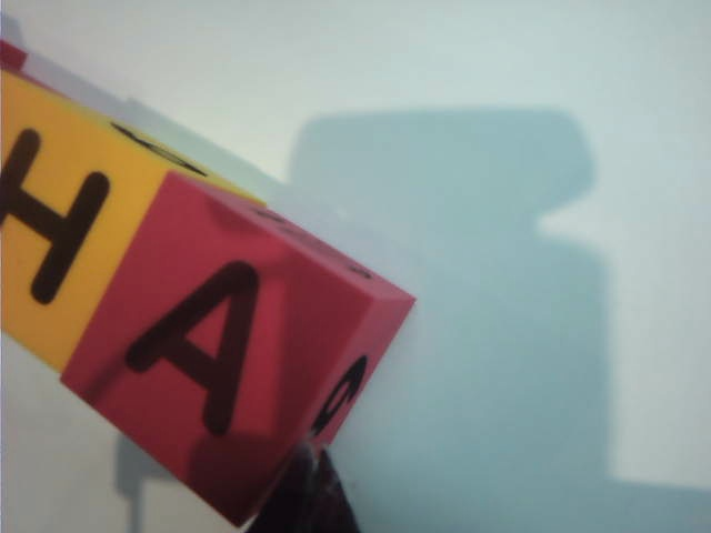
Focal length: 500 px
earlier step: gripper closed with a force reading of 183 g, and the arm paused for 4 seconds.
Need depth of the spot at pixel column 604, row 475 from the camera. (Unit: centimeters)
About 13.1 centimeters from the camera.
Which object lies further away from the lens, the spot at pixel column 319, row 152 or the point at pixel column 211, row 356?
That would be the spot at pixel column 319, row 152.
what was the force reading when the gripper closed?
the force reading was 183 g.
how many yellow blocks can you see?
just one
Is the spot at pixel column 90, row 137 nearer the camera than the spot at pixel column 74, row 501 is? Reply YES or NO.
YES.
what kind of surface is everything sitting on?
a plain, whitish surface
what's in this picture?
a tilted row of colorful letter blocks on a pale surface, with a dark gripper tip at the bottom and big shadows behind them.
